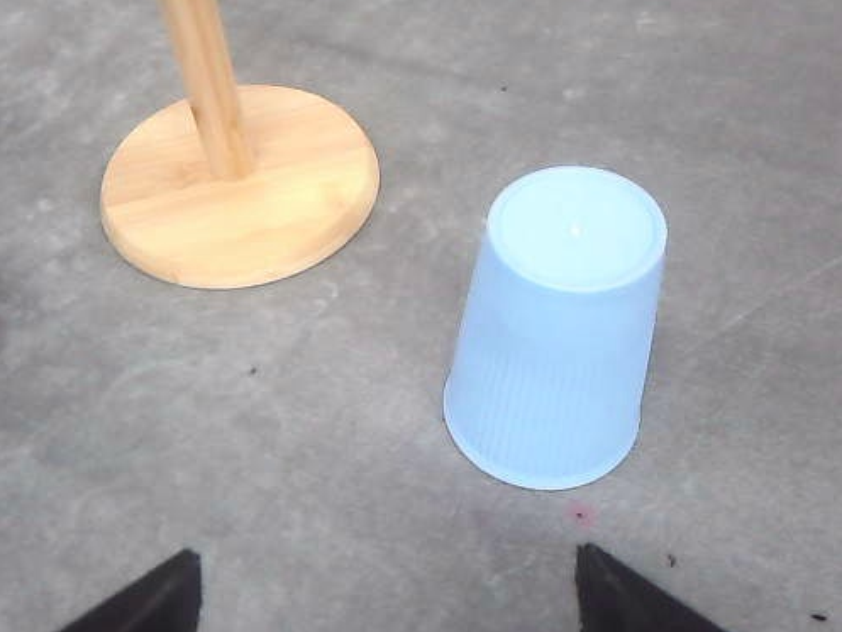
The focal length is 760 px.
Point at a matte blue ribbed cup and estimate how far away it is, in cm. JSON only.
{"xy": [544, 390], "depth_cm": 27.0}
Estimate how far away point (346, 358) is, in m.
0.355
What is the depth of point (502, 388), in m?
0.279
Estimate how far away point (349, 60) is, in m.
0.484
